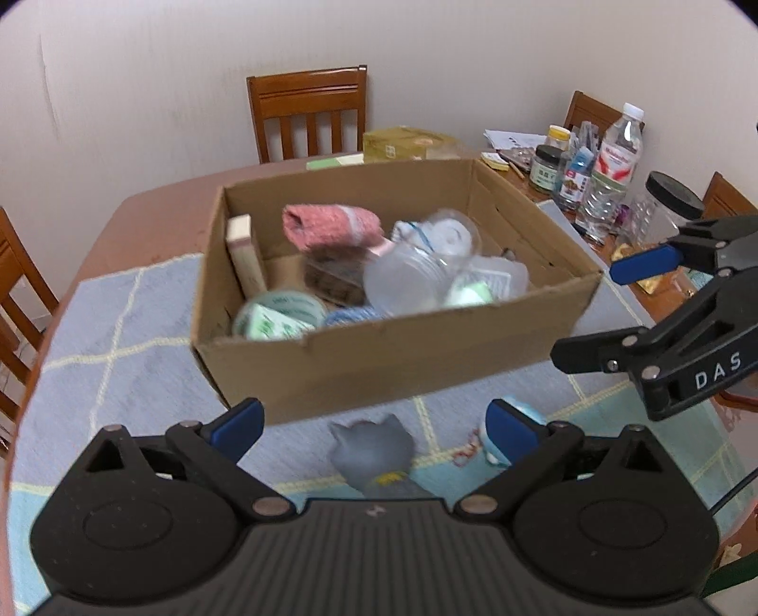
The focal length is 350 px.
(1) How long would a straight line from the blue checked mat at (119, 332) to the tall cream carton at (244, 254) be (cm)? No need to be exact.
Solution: 18
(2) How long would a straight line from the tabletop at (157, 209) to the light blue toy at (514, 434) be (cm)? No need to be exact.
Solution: 64
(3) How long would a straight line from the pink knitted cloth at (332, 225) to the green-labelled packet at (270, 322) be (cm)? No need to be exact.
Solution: 10
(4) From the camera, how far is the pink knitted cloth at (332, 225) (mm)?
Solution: 309
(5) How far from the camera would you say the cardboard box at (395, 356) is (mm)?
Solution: 217
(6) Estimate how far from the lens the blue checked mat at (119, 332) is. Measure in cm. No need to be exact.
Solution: 32
